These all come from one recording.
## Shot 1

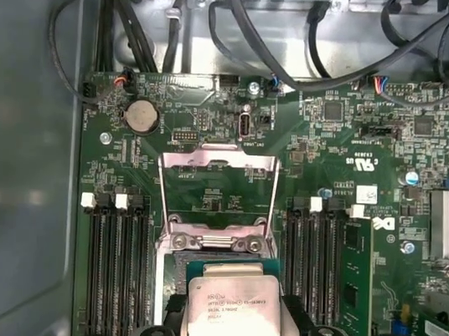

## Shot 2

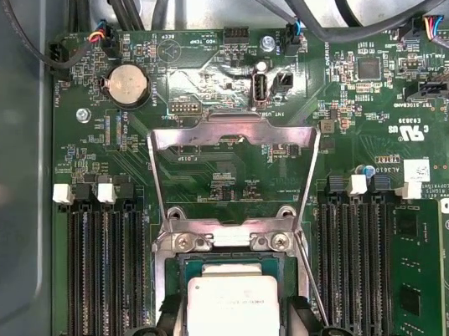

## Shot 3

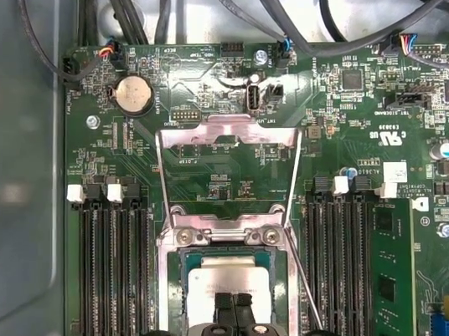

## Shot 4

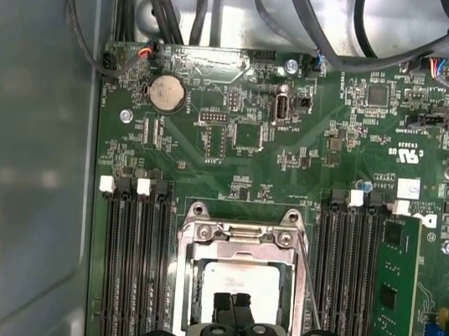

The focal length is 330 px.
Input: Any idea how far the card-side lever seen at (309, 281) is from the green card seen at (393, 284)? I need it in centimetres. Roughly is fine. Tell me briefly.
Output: My estimate is 4 cm.
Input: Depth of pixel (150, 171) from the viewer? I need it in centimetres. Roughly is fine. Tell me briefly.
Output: 19 cm.
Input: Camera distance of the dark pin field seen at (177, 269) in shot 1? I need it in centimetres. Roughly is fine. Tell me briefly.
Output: Looks like 20 cm.
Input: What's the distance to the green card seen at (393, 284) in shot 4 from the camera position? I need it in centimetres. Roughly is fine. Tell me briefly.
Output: It's 18 cm away.
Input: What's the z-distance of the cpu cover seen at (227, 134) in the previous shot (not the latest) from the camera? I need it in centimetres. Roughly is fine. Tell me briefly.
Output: Around 18 cm.
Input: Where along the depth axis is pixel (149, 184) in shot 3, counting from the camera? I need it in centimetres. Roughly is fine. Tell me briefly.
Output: Roughly 18 cm from the viewpoint.
